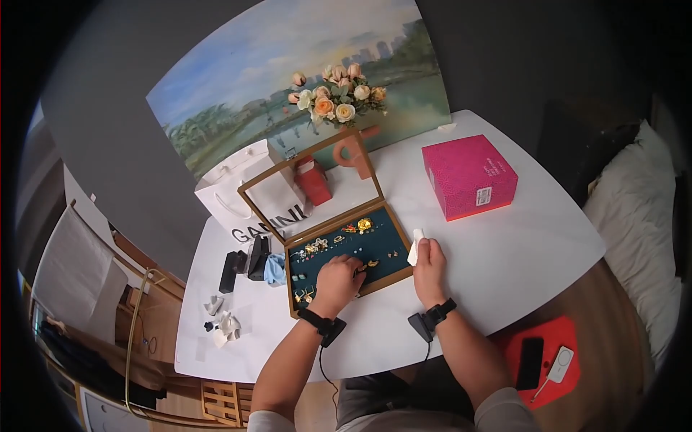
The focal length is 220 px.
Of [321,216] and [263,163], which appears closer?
[263,163]

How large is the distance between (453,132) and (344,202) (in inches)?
22.09

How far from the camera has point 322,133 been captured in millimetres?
837

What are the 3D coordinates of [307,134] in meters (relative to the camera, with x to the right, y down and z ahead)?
(-0.190, -0.374, 0.832)

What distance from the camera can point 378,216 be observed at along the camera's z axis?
65.5 centimetres

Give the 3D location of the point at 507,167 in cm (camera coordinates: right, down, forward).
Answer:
(41.3, -16.0, 47.6)

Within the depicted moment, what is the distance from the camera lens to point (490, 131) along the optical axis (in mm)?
747

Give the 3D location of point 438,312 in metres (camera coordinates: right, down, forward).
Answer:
(0.161, 0.166, 0.380)

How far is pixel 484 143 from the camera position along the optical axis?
55.6 cm

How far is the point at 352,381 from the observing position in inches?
24.18

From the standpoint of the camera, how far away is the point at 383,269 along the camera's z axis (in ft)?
1.774

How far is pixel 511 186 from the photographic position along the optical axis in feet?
1.532

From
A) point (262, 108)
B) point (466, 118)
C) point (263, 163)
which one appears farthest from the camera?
point (466, 118)

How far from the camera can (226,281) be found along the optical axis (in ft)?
2.344

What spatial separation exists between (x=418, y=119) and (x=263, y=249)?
813 mm

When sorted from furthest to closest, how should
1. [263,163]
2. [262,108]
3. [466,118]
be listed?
[466,118] > [262,108] > [263,163]

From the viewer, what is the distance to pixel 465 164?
529 mm

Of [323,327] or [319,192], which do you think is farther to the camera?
[319,192]

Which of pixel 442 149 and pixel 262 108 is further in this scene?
pixel 262 108

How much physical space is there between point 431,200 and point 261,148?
0.594 metres

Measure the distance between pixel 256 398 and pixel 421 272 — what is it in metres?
0.396

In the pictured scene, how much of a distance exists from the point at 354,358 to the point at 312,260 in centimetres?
31.3

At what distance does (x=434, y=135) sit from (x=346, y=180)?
42.4 centimetres
